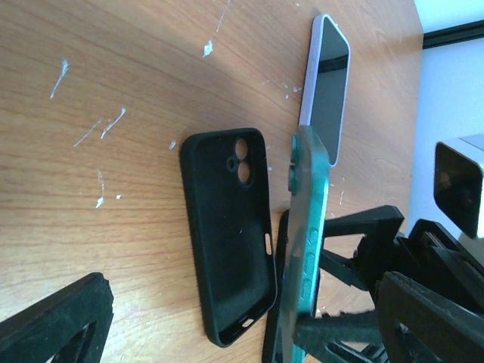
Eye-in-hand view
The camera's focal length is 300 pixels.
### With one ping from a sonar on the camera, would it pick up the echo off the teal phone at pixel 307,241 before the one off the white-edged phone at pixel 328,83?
yes

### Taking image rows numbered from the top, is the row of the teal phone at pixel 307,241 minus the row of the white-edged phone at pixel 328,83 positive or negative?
positive

